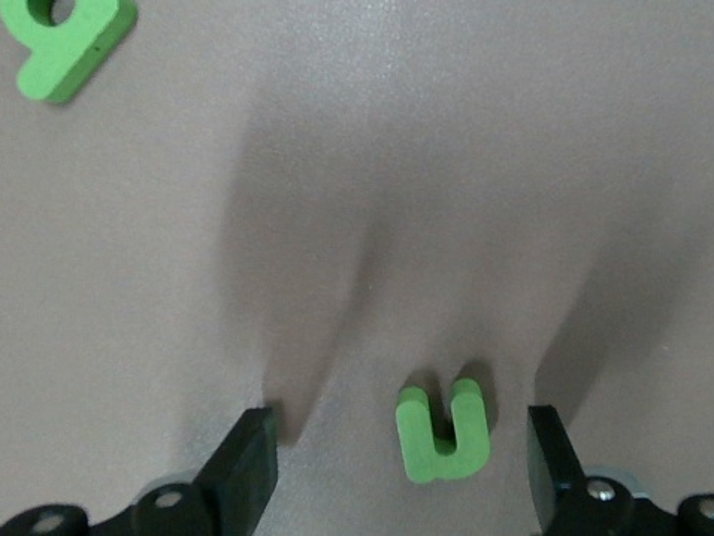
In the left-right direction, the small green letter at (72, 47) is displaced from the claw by 7.3 centimetres left.
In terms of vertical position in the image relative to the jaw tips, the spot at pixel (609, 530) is further down.
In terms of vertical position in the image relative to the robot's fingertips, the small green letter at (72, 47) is further up.
